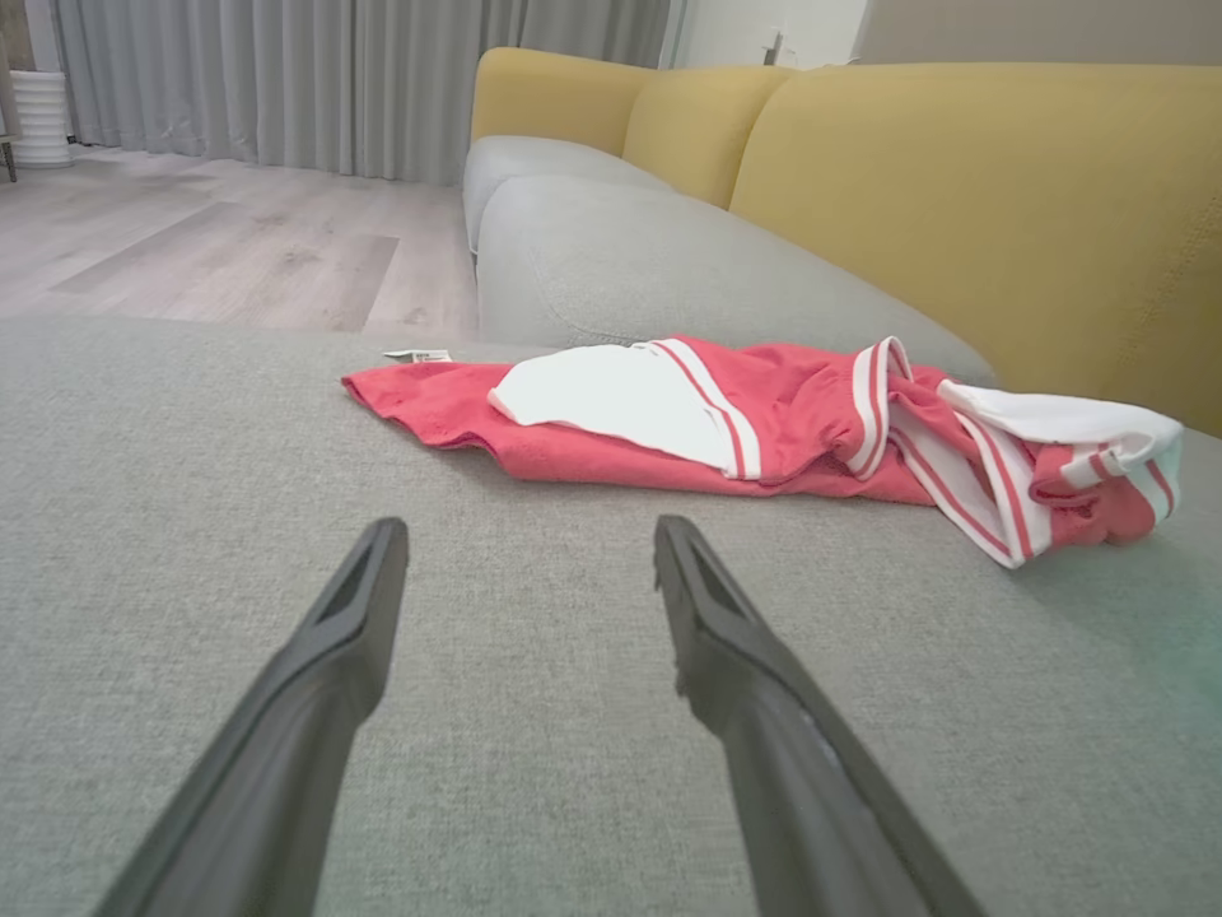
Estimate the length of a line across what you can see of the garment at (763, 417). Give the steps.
True span: about 33.1 cm
Opposite edges: (461, 363), (1176, 493)
Apparent span = sqrt((1176 - 461)^2 + (493 - 363)^2) = 727 px
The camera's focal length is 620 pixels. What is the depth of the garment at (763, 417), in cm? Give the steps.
Depth = focal length * true span / apparent span = 620 * 33.1 / 727 = 28.2 cm
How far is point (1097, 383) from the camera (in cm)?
66.0
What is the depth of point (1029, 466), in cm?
25.9
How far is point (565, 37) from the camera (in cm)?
311.8
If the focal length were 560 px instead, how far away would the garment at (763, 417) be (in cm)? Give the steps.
Depth = focal length * true span / apparent span = 560 * 33.1 / 727 = 25.5 cm
